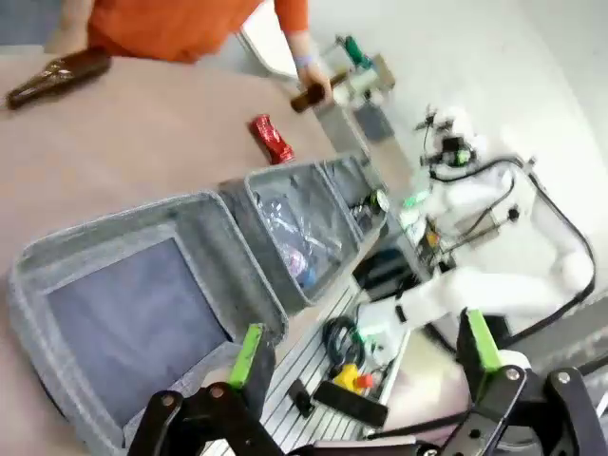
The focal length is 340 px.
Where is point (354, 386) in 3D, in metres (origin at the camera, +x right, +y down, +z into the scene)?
(0.125, 0.378, 0.789)

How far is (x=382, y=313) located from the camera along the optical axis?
0.983 m

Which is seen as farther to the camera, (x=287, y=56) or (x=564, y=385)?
(x=287, y=56)

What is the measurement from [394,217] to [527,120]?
1975 mm

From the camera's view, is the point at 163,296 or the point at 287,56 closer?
the point at 163,296

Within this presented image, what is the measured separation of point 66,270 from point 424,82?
3335 mm

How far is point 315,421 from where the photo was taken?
71.1cm

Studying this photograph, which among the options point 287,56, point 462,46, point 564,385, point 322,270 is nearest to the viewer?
point 564,385

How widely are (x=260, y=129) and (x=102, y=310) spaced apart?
1.777ft

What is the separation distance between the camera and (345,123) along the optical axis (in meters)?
1.912

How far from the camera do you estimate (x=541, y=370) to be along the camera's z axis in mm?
2647

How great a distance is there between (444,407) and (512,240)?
2499 millimetres

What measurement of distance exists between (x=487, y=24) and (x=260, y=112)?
294.6 cm

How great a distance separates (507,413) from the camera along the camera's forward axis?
0.069m

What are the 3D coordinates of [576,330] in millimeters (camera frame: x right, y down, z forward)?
(2901, 1034, 2745)

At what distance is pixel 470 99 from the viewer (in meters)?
2.814

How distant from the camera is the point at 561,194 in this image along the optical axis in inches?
105.79

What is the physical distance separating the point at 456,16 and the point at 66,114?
3.361m

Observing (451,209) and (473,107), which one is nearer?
(451,209)

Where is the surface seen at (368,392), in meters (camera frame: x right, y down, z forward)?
(0.182, 0.455, 0.898)

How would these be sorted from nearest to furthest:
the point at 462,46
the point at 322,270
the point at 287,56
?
the point at 322,270 → the point at 287,56 → the point at 462,46

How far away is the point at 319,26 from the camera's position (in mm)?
2989

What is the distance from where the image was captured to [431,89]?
294.1 cm
